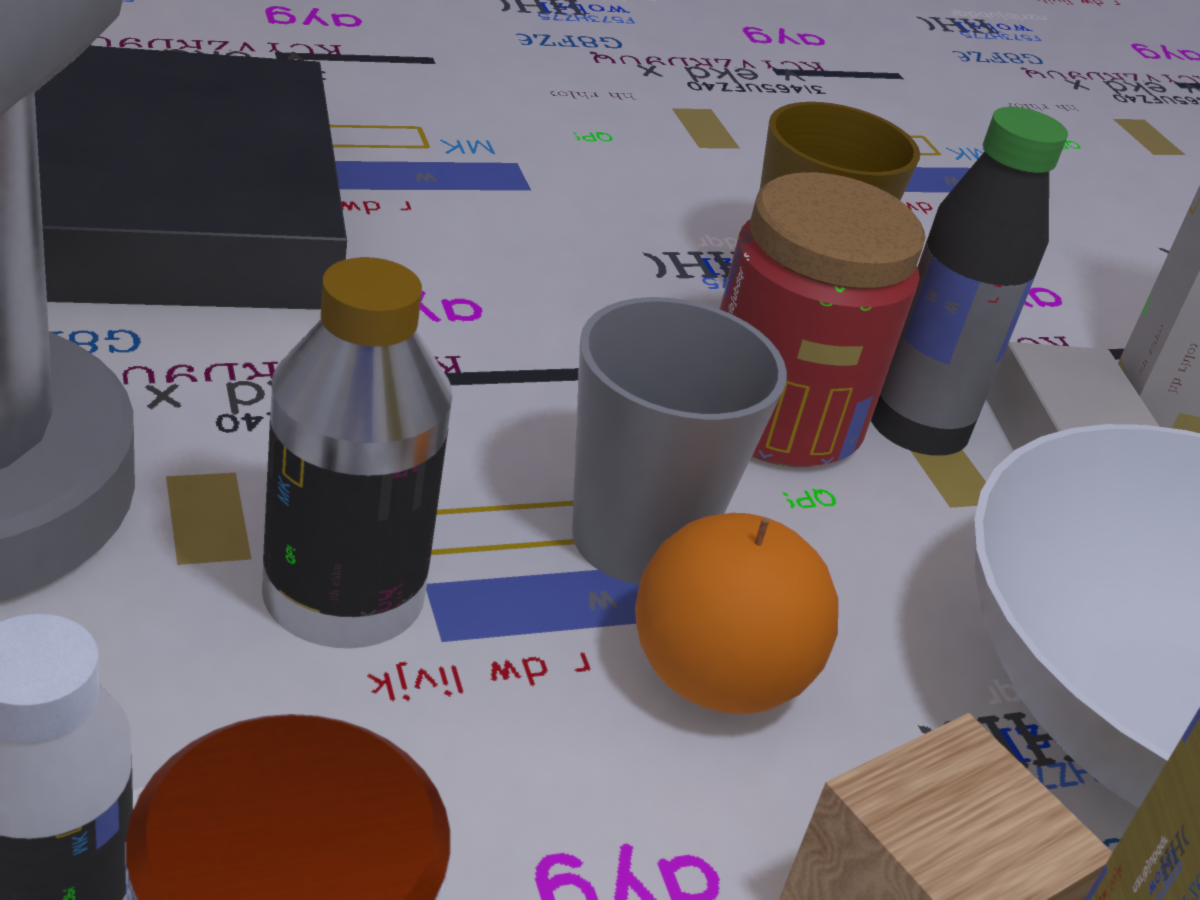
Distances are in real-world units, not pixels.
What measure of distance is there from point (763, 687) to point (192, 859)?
9.23 inches

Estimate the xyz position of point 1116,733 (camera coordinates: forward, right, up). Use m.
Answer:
(0.463, 0.156, -0.086)

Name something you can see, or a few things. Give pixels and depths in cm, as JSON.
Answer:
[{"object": "bottle", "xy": [355, 463], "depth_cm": 47.2}]

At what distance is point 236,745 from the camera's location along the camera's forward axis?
32.7 cm

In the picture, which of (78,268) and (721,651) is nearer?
(721,651)

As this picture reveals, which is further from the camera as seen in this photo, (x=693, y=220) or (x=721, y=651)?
(x=693, y=220)

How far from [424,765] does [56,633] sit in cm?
14.8

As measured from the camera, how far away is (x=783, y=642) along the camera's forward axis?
49.0 centimetres

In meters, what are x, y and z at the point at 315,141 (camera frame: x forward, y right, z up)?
(0.722, -0.134, 0.146)

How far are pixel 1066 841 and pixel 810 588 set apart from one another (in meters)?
0.11

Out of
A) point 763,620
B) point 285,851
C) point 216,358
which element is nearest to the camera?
point 285,851

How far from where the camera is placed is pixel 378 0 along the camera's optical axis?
958 millimetres

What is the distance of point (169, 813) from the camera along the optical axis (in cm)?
31.1

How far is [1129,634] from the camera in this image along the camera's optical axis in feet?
1.94

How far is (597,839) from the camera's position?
476mm

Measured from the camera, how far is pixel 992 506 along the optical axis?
0.55 meters

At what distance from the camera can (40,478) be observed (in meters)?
0.51

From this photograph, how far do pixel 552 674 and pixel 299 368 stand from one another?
0.14m
